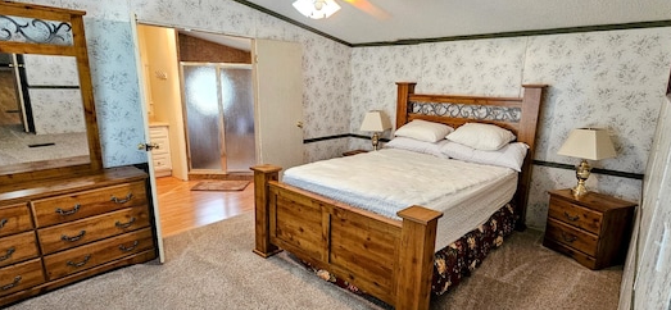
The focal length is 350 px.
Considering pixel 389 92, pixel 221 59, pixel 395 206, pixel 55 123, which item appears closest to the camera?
pixel 395 206

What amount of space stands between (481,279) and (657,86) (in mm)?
2106

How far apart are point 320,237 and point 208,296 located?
0.85 meters

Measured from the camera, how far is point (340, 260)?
239 cm

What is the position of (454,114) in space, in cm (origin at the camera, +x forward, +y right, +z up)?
(398, 138, 46)

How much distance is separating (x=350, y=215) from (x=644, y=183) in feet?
7.34

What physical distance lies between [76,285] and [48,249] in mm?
333

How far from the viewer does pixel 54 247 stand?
241cm

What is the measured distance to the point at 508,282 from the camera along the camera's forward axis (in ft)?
8.22

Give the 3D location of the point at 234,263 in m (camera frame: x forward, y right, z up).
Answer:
(2.84, -0.81, -0.88)

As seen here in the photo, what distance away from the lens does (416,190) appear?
2.38 meters

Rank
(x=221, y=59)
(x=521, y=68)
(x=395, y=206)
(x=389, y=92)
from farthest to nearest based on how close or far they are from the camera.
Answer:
1. (x=221, y=59)
2. (x=389, y=92)
3. (x=521, y=68)
4. (x=395, y=206)

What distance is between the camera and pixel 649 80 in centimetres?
272

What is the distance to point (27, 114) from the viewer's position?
2.53m

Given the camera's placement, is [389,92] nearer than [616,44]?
No

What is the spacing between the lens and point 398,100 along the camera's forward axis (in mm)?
4377

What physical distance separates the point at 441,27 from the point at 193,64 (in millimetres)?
3465

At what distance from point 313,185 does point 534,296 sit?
174cm

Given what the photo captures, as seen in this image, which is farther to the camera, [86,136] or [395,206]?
[86,136]

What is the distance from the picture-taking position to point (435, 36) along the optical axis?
3.88 metres

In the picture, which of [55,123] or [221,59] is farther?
[221,59]

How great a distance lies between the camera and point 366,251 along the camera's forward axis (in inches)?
87.7

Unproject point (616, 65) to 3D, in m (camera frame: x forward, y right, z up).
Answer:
(2.86, 2.38, 0.75)
